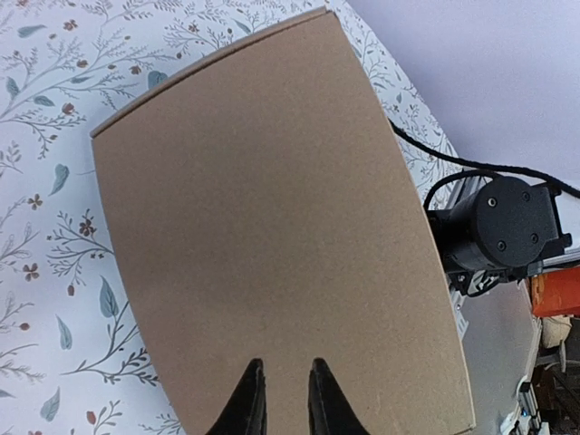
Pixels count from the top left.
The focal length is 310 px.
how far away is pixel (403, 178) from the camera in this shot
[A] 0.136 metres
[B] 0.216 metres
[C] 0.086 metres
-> [A]
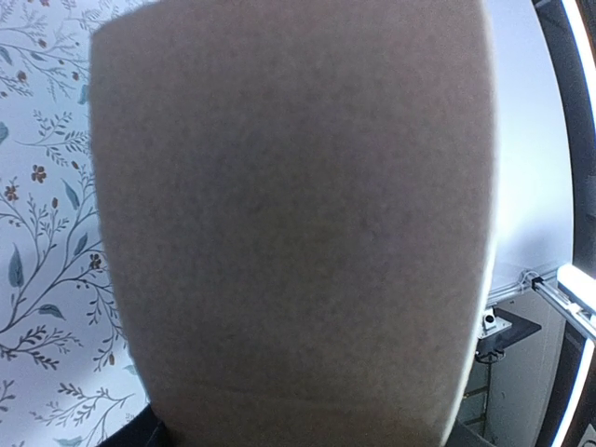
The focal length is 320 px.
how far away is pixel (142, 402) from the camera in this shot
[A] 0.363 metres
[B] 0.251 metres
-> [B]
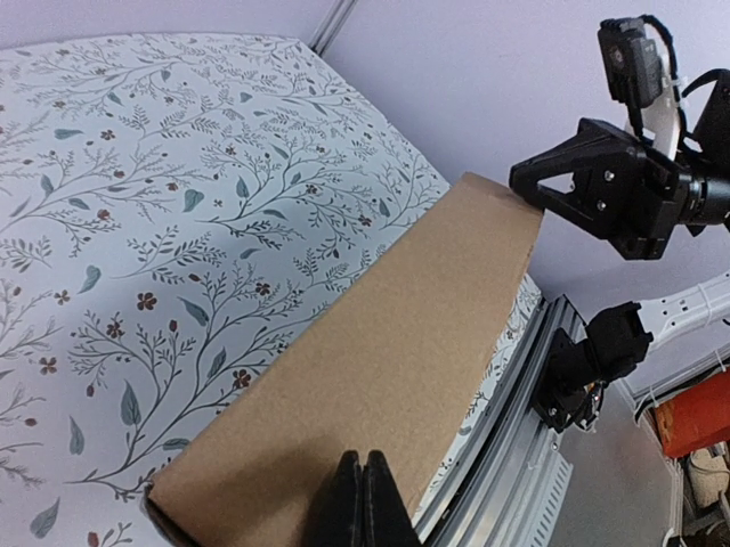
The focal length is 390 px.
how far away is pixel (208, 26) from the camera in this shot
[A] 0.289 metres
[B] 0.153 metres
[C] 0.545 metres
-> [C]
